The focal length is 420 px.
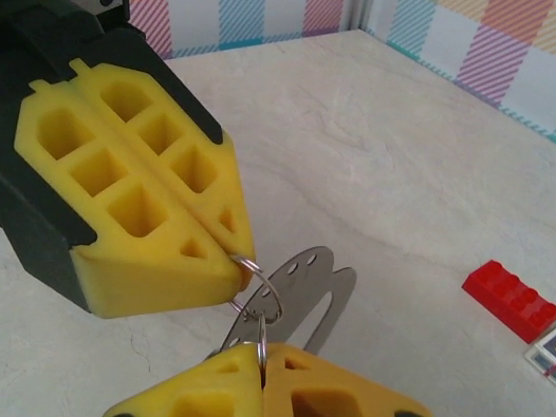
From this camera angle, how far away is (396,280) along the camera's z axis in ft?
1.187

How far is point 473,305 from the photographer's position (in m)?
0.350

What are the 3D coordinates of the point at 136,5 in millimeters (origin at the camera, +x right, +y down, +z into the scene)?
(-215, -309, 622)

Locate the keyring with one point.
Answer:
(262, 341)

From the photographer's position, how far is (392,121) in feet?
1.820

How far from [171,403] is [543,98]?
2.182ft

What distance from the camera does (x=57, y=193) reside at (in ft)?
0.269

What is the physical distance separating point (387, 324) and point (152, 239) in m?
0.278

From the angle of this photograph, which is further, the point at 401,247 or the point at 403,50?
the point at 403,50

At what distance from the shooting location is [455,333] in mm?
329

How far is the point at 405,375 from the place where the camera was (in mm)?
300

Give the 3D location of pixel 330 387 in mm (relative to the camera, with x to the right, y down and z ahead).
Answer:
(9, 31, 71)

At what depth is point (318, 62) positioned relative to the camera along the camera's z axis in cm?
67.2

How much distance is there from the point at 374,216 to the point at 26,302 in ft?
1.041

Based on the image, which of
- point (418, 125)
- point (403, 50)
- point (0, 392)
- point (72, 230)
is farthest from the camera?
point (403, 50)

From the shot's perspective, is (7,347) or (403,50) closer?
(7,347)

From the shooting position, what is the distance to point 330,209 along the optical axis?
0.421 meters

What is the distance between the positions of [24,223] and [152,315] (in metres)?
0.243
